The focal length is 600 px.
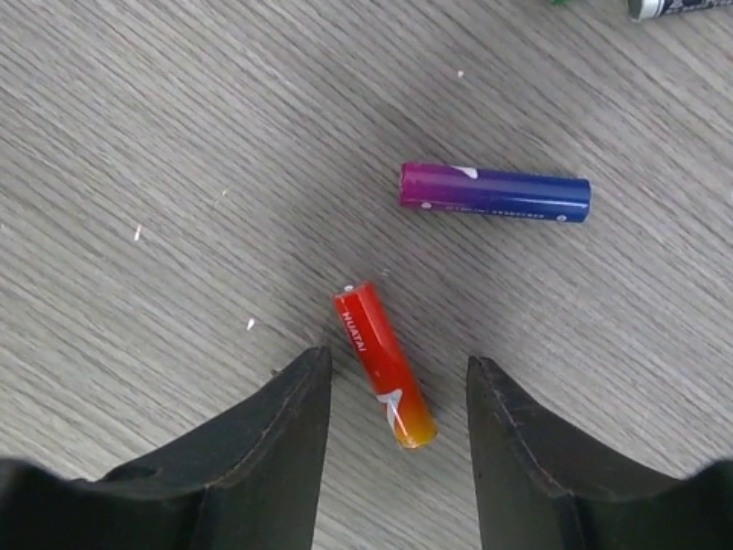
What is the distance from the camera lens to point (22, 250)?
0.150 metres

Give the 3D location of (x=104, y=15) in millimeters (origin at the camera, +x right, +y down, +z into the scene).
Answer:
(-58, -57, 137)

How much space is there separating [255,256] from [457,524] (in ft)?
0.294

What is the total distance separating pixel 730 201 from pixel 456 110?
69 mm

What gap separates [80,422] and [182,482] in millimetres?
105

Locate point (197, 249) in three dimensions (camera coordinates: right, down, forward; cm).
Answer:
(-4.0, -0.6, 14.7)

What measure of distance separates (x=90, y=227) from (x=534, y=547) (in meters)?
0.125

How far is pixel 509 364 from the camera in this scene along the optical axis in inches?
5.83

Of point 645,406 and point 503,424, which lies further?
point 645,406

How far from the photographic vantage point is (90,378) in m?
0.156

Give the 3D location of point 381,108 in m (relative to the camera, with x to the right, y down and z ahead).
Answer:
(0.004, -0.038, 0.137)

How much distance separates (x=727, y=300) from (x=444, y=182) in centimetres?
7.8

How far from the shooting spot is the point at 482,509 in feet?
0.360

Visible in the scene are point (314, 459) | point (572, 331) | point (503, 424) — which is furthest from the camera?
point (572, 331)

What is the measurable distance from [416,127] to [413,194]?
17 millimetres

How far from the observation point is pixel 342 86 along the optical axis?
13.7 cm

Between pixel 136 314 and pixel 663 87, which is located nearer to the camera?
pixel 663 87

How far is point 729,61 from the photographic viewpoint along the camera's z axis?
0.425 ft

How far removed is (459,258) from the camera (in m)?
0.143

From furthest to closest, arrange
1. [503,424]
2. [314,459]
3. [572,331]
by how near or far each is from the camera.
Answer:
[572,331] > [314,459] > [503,424]

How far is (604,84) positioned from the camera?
13.3 cm

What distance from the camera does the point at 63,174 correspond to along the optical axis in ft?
0.477

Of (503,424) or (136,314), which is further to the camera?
(136,314)
